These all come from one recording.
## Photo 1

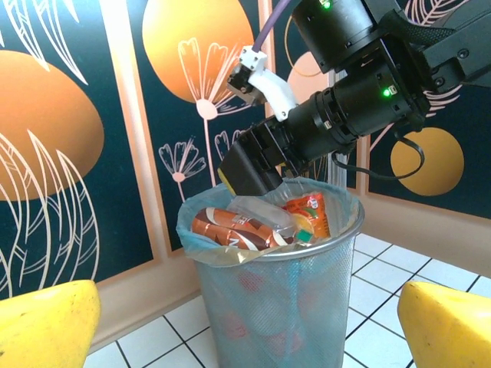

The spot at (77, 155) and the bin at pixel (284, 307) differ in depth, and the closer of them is the bin at pixel (284, 307).
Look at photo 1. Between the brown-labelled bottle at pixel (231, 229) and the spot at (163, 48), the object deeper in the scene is the spot at (163, 48).
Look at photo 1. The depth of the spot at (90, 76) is 52 cm.
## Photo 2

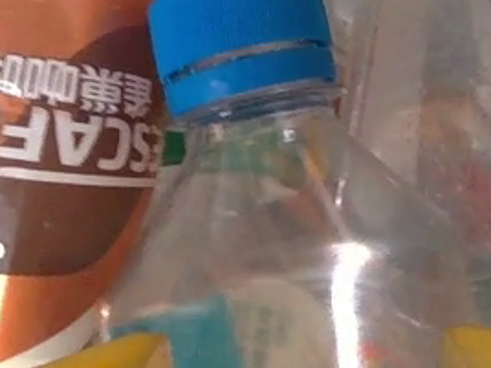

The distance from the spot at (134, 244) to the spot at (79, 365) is 5 cm.
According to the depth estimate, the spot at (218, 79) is 11 cm from the camera.
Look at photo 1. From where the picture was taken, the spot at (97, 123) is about 54 cm away.
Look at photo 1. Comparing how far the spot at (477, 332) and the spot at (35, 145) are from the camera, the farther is the spot at (35, 145).
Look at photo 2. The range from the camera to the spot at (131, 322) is 12 cm.
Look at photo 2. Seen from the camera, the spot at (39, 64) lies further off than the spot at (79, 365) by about 4 cm.
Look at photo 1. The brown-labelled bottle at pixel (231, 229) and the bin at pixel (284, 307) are 11 cm apart.
